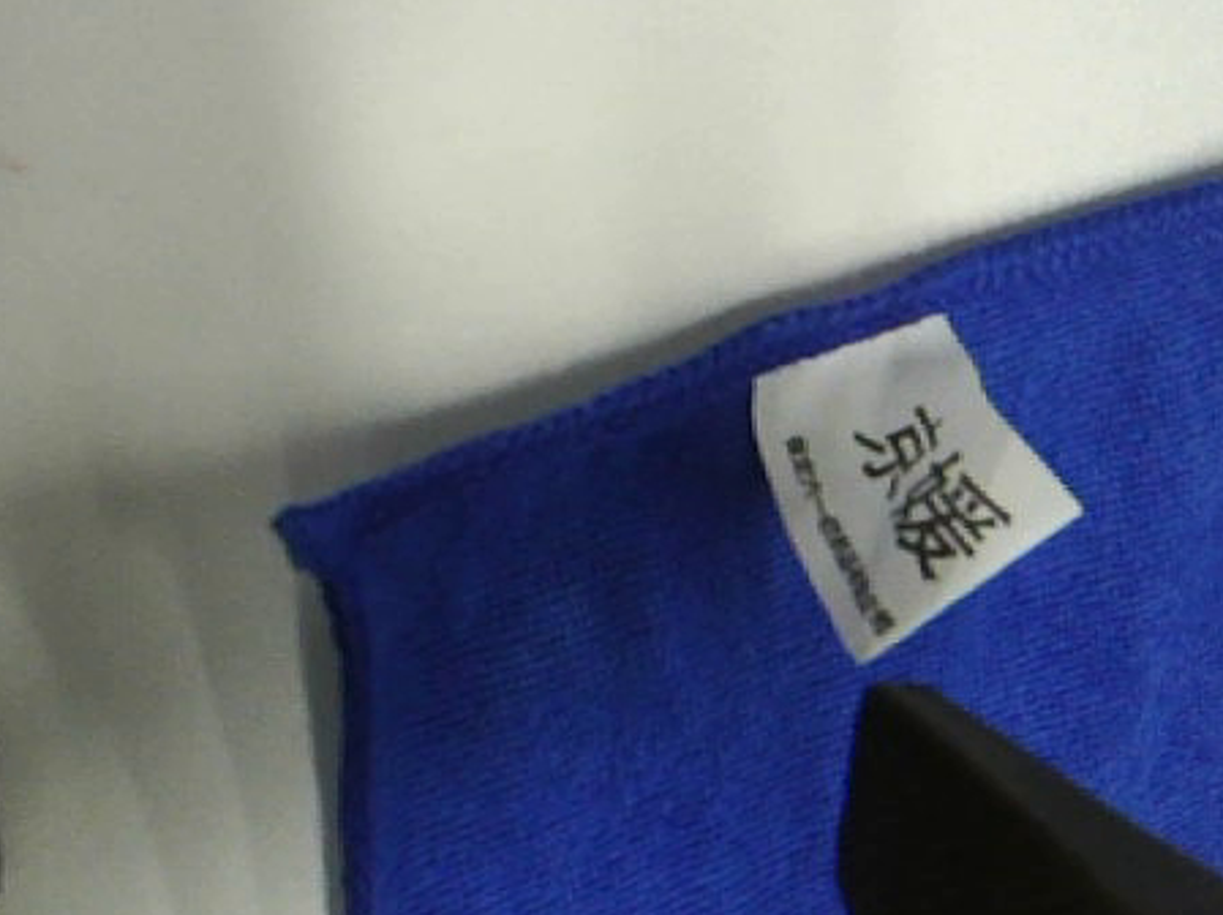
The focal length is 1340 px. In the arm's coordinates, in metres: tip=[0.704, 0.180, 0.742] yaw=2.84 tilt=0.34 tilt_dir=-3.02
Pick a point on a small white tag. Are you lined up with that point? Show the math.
Small white tag: pixel (913, 494)
Going straight down, the gripper lands at: (344, 689)
Gap right in the image ≈ 0.061 m
Gap up in the image ≈ 0.020 m
Image right, in the arm's axes = (cos(yaw), sin(yaw)) = (cos(2.84), sin(2.84)) = (-0.955, 0.297)
Image up, in the arm's axes = (-sin(yaw), cos(yaw)) = (-0.297, -0.955)
Move = gap right × image right + gap up × image up = 0.061 × (-0.955, 0.297) + 0.020 × (-0.297, -0.955) = (-0.064, -0.001) m
Goal = tip + move = (0.704, 0.180) + (-0.064, -0.001) = (0.640, 0.179) m
Length of the move = √((-0.064)² + (-0.001)²) = 0.064 m
Lined up (within 0.02 m)? 0.064 ≥ 0.02, so no
